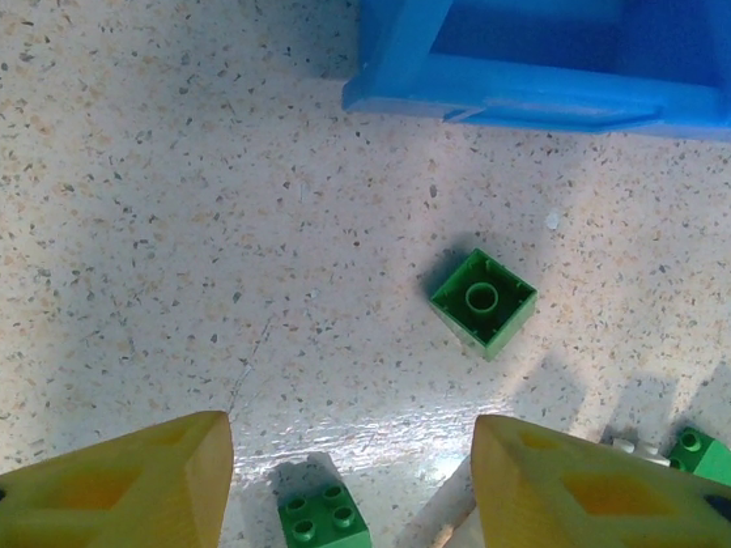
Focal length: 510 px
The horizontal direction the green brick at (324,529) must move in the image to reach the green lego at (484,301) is right.
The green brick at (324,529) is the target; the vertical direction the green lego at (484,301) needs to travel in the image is down.
